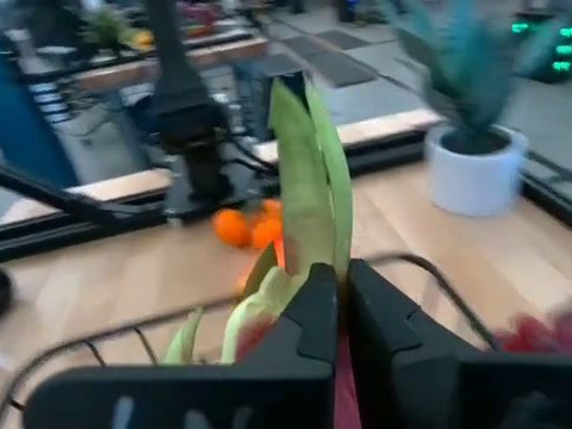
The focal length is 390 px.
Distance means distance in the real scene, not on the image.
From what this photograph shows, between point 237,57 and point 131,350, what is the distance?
4.277 feet

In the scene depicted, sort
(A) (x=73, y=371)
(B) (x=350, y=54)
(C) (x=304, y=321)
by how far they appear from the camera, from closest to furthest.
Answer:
(A) (x=73, y=371) → (C) (x=304, y=321) → (B) (x=350, y=54)

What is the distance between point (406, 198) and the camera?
0.481 m

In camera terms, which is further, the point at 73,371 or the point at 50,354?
the point at 50,354

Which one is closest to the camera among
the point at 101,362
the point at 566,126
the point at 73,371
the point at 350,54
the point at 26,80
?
the point at 73,371

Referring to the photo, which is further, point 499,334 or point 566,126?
point 566,126

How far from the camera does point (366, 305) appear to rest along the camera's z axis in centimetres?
7.6

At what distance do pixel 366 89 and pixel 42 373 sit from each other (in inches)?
124.12

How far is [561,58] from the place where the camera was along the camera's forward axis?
2.892m

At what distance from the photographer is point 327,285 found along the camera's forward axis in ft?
0.277

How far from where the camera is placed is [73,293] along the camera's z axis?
0.444 metres

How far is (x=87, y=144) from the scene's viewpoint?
2.618 metres

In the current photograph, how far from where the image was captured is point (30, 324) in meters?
0.413

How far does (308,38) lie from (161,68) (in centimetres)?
434.6

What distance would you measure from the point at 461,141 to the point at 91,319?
0.446 metres

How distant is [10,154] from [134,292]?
1.689 meters

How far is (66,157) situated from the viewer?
1834mm

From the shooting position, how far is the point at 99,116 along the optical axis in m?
2.760

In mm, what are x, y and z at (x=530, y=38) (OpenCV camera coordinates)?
(247, -177, 373)

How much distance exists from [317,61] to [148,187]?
135.76 inches

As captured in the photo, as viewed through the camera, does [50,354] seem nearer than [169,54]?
Yes

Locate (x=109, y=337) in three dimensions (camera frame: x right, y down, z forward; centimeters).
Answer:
(-17.1, 11.9, 37.5)

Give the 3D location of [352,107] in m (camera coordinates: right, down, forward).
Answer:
(0.496, -0.795, 2.840)
